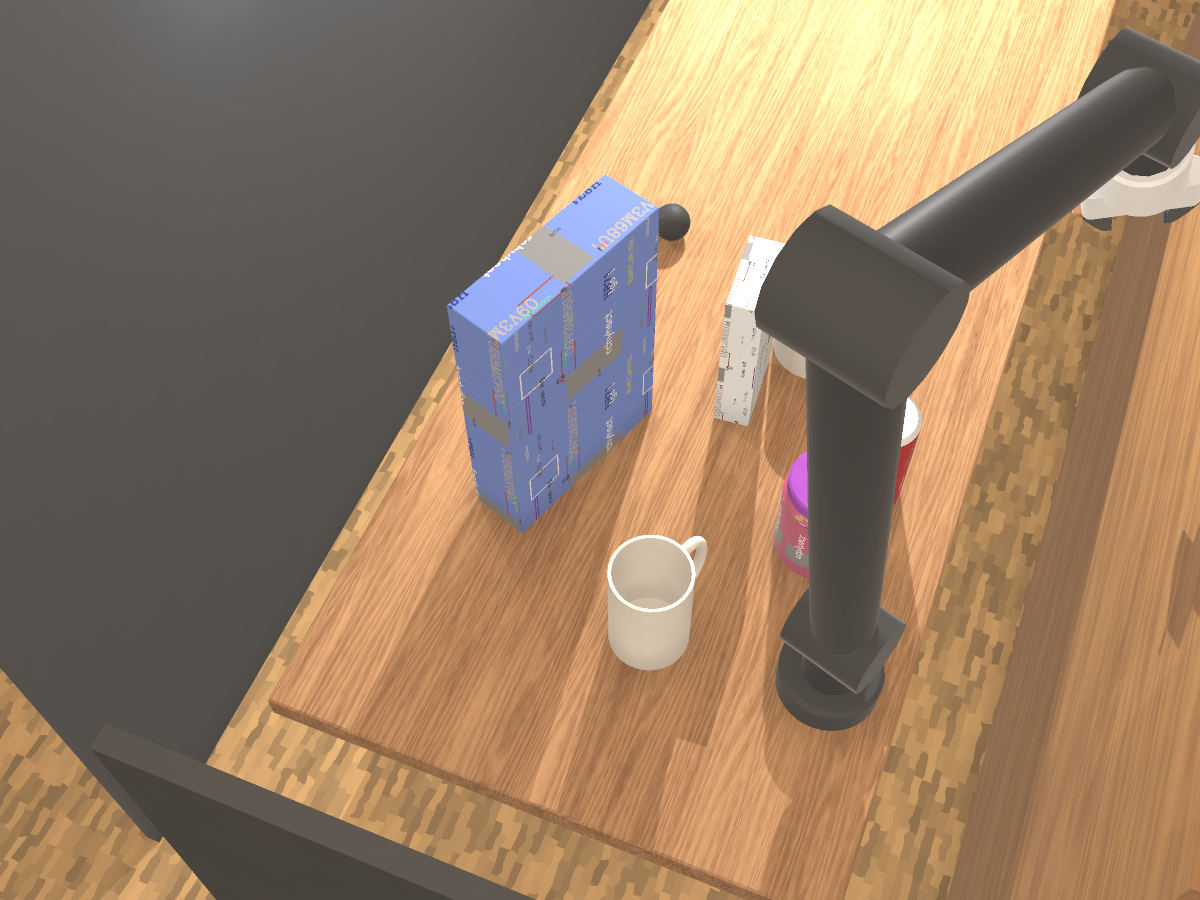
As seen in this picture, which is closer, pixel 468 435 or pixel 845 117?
pixel 468 435

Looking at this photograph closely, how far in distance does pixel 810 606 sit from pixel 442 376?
54.11 inches

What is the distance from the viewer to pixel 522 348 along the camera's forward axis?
1.096 meters

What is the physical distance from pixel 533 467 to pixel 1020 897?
2.013 feet

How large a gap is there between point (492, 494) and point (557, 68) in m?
1.373

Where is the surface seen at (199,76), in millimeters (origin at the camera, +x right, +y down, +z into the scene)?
(-411, -383, 1429)

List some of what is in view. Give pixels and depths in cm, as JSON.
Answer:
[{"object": "ball", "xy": [673, 222], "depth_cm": 147.6}]

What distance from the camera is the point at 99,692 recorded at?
1.629 metres

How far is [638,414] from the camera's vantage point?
4.468ft

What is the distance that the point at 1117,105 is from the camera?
2.831 feet

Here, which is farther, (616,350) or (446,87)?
(446,87)

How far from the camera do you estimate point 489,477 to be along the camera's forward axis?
126.9cm

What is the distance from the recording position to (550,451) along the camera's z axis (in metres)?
1.249

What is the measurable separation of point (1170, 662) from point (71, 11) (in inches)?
41.21

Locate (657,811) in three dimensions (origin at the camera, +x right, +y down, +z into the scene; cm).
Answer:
(4.8, 30.0, 115.7)

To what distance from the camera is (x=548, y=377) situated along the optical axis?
3.810ft

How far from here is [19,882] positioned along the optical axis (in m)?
1.883

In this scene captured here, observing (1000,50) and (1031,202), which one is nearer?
(1031,202)
